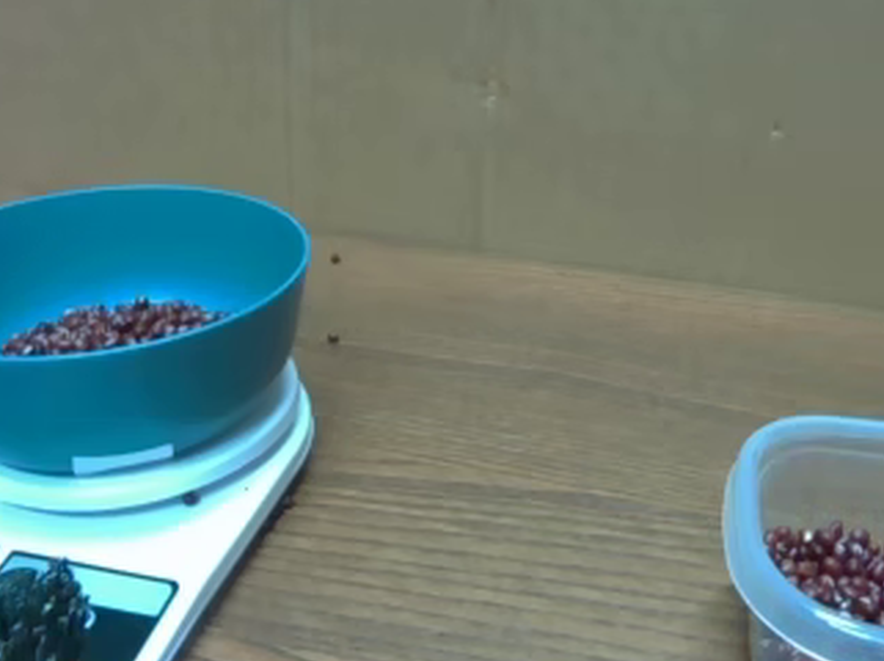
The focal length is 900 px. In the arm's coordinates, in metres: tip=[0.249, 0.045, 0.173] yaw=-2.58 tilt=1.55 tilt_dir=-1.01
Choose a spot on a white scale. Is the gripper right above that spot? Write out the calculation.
White scale: pixel (155, 527)
Where the gripper would land: below the image
Error right in the image ~ -0.131 m
Error up in the image ~ 0.192 m
Image right, in the arm's axes = (cos(yaw), sin(yaw)) = (cos(-2.58), sin(-2.58)) = (-0.846, -0.533)
Image up, in the arm's axes = (-sin(yaw), cos(yaw)) = (0.533, -0.846)
Move = error right * image right + error up * image up = -0.131 * (-0.846, -0.533) + 0.192 * (0.533, -0.846) = (0.213, -0.093) m
Target = tip + move = (0.249, 0.045) + (0.213, -0.093) = (0.462, -0.048) m
Length of the move = sqrt(0.213**2 + (-0.093)**2) = 0.232 m
Lined up (within 0.02 m)? 0.232 >= 0.02, so no
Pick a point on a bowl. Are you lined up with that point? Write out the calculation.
Bowl: pixel (106, 408)
Where the gripper would land: below the image
Error right in the image ~ -0.140 m
Error up in the image ~ 0.189 m
Image right, in the arm's axes = (cos(yaw), sin(yaw)) = (cos(-2.58), sin(-2.58)) = (-0.846, -0.533)
Image up, in the arm's axes = (-sin(yaw), cos(yaw)) = (0.533, -0.846)
Move = error right * image right + error up * image up = -0.140 * (-0.846, -0.533) + 0.189 * (0.533, -0.846) = (0.219, -0.085) m
Target = tip + move = (0.249, 0.045) + (0.219, -0.085) = (0.468, -0.040) m
Length of the move = sqrt(0.219**2 + (-0.085)**2) = 0.235 m
Lined up (within 0.02 m)? 0.235 >= 0.02, so no
